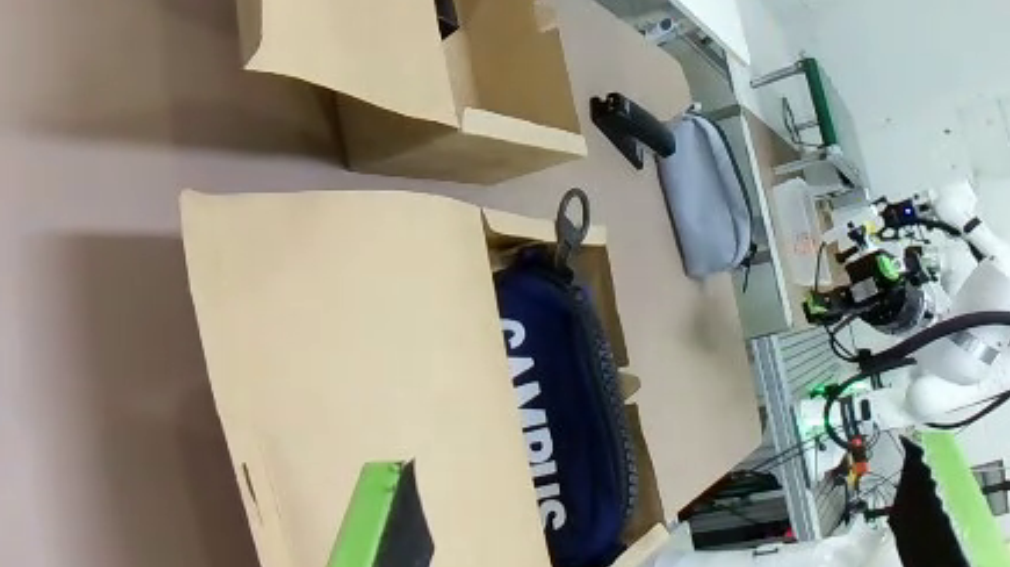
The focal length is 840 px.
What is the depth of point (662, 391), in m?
0.902
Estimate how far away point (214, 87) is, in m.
0.408
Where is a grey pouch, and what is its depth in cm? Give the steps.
Location: (704, 187)
Edge pixels: (685, 115), (727, 270)
Size in pixels = sqrt((727 - 685)**2 + (270 - 115)**2) = 161 px
Actual size ~ 22.1 cm
Depth = focal length * actual size / size in pixels = 840 * 22.1 / 161 = 115.3 cm
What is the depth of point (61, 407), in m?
0.288
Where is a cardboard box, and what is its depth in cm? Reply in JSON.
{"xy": [349, 321], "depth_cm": 35.4}
